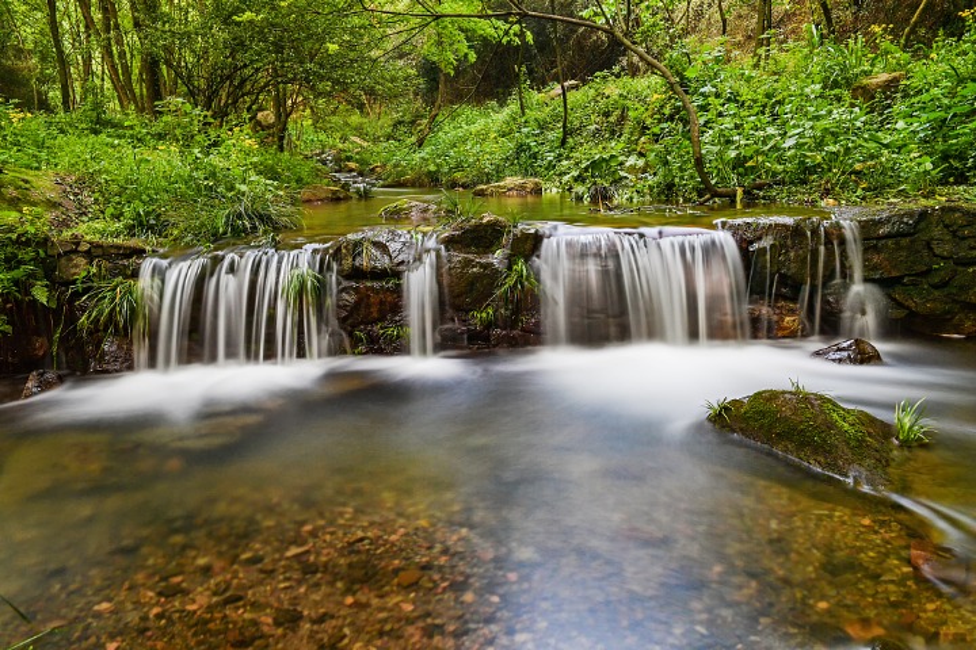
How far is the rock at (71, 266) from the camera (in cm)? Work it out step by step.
Opposite edges: (55, 265), (90, 265)
True span ≈ 34.5 cm
Span in the image = 90 - 55 = 35 px
Focal length ≈ 560 px
Distance = focal length × true span / span in the image = 560 × 34.5 / 35 = 552.0 cm
